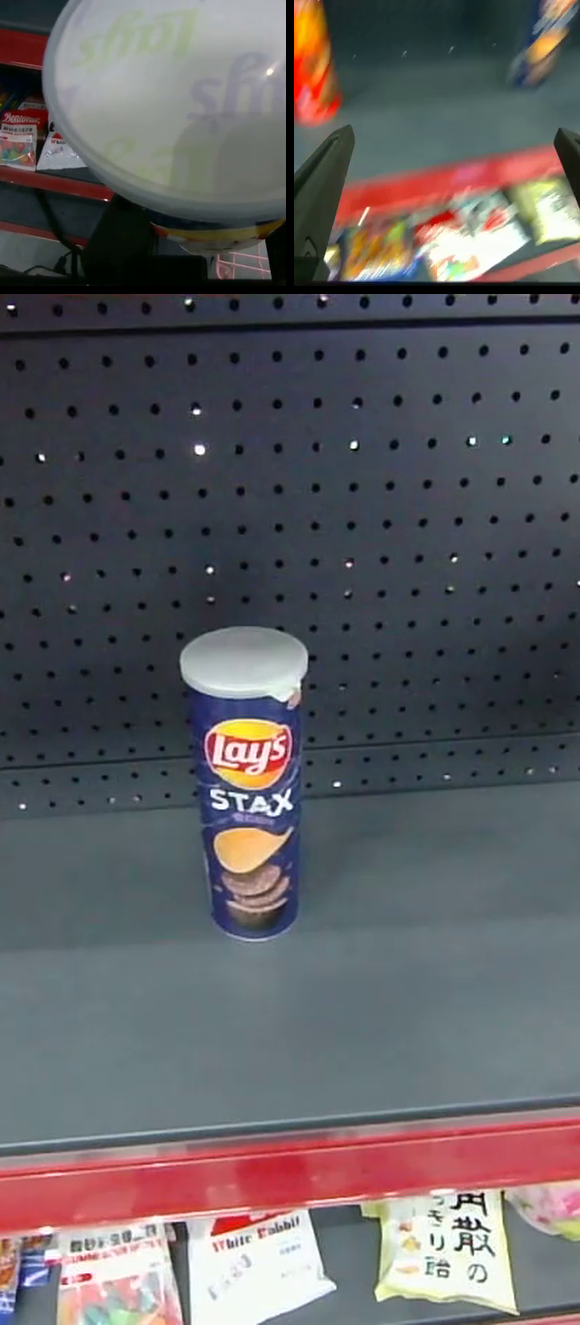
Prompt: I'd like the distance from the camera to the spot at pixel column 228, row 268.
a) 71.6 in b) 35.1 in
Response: b) 35.1 in

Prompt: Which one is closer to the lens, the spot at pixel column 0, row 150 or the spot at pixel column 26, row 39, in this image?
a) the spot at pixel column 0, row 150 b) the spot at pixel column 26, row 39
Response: b) the spot at pixel column 26, row 39

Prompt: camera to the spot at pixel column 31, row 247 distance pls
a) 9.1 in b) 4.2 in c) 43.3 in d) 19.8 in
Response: c) 43.3 in

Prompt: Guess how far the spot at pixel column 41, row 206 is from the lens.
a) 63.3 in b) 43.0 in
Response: b) 43.0 in

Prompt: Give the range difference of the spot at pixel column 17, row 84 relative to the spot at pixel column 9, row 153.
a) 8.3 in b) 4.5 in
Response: b) 4.5 in

